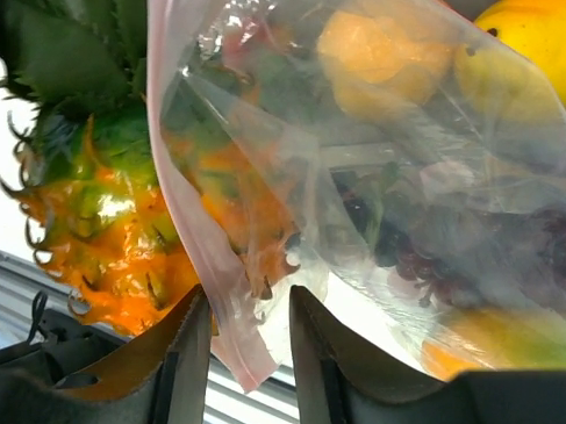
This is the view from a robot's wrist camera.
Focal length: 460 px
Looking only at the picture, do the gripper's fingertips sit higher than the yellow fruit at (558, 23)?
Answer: No
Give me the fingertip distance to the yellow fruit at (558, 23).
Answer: 8.0 inches
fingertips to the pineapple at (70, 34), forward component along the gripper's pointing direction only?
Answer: 1.4 inches
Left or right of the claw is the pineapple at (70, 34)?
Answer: Left
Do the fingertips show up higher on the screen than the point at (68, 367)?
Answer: Yes
